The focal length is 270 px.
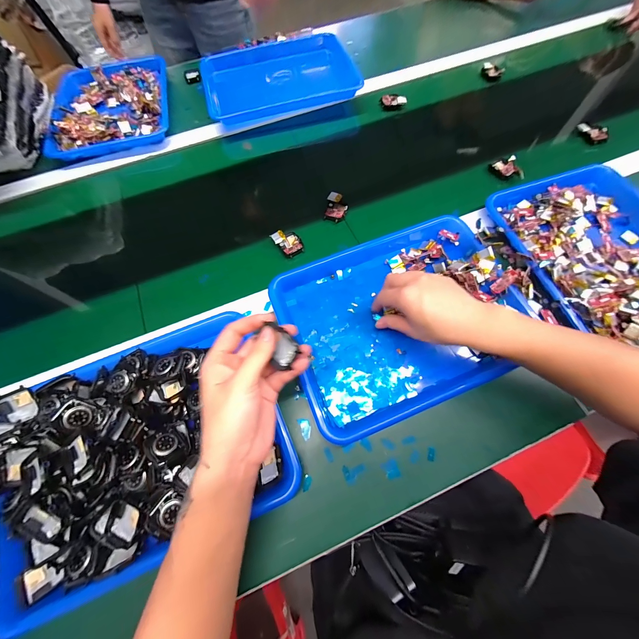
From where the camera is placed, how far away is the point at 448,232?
438 millimetres

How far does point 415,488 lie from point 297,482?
0.462ft

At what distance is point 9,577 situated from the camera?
0.28m

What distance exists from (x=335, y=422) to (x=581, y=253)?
46.0cm

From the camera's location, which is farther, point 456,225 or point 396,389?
point 456,225

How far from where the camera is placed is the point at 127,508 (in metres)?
0.30

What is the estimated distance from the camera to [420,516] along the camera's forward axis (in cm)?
37.0

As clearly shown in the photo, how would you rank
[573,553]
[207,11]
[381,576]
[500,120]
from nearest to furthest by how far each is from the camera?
[573,553] → [381,576] → [207,11] → [500,120]

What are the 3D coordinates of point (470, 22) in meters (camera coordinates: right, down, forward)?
(0.455, -0.896, 0.817)

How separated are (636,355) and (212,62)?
90.2cm

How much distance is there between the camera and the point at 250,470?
0.23m

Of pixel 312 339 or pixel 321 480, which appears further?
pixel 312 339

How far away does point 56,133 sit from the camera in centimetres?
54.5

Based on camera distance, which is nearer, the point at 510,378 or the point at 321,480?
the point at 321,480

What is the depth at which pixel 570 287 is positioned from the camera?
38.7cm

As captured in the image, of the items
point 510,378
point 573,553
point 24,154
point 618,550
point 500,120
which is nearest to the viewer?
point 618,550

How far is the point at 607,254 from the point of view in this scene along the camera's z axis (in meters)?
0.42

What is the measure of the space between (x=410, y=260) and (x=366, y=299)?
3.75 inches

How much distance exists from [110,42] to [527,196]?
123.3 cm

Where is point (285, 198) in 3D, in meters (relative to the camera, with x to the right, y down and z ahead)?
(-0.127, -0.451, 1.012)

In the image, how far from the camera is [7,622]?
0.879 feet

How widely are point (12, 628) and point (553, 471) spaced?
3.246 feet

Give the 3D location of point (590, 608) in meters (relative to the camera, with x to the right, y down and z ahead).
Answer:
(0.228, 0.244, 0.229)
